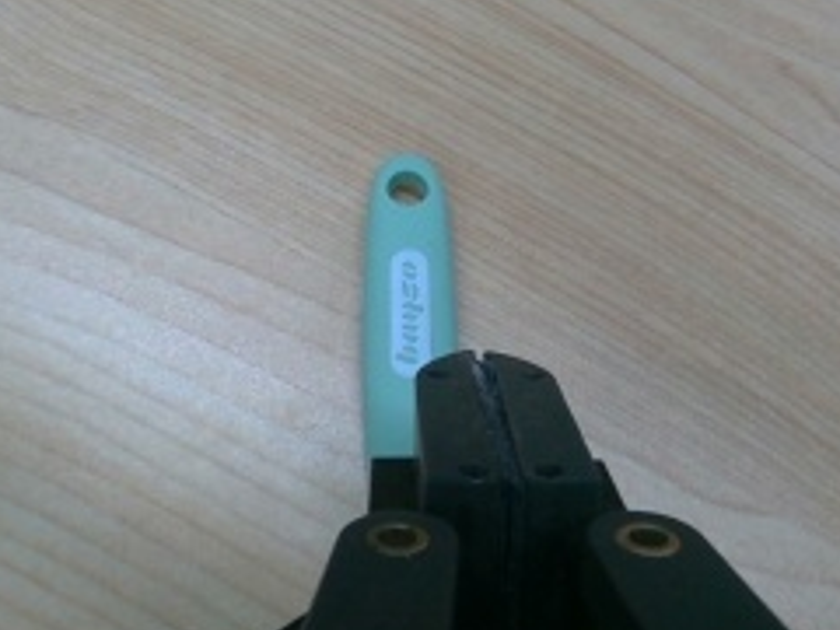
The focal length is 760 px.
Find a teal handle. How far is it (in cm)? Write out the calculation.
Pixel: (407, 236)
Opposite edges: (365, 306), (453, 306)
Size in pixels = 453 - 365 = 88 px
Physical size: about 1.6 cm
Distance = focal length * physical size / size in pixels = 760 * 1.6 / 88 = 13.8 cm
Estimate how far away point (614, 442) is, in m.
0.14
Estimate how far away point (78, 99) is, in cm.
15.5
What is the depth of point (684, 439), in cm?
14.3
